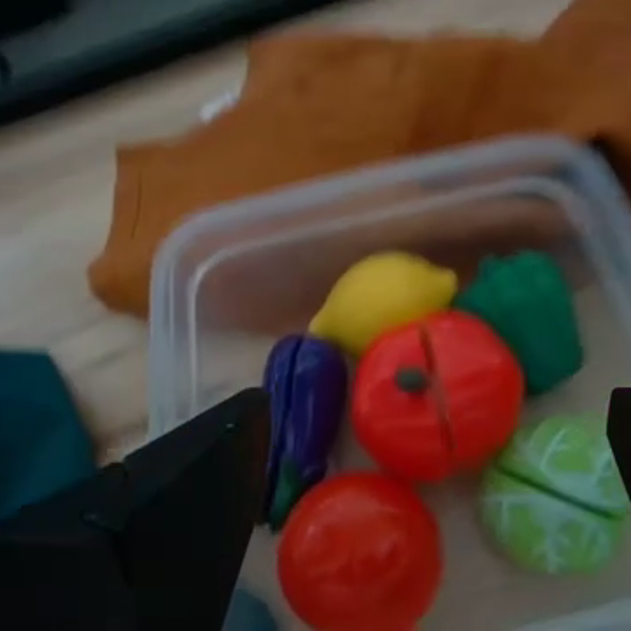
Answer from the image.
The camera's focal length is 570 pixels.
<question>In a left-right flipped copy of this image, is the gripper to the right or left of the tupperware? Format: JSON</question>
<answer>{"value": "right"}</answer>
<question>To pass between the purple aubergine and the tupperware without going around either, which side of the purple aubergine should the fingers skim past, right or left? Format: JSON</question>
<answer>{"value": "right"}</answer>
<question>After mirroring the image left-to-right, on which side of the gripper, right or left, would the purple aubergine sit? Format: JSON</question>
<answer>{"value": "right"}</answer>
<question>Would tapping the produce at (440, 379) from the right move it closer to the middle of the image? Format: JSON</question>
<answer>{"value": "yes"}</answer>
<question>Which way should the produce slide to get farther from the centre of the photo, right or left? Format: JSON</question>
<answer>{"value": "right"}</answer>
<question>If something is placed just left of the green pepper at (517, 291) in the picture, is it on the side of the green pepper at (517, 291) that faces the yellow lemon? Format: JSON</question>
<answer>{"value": "yes"}</answer>
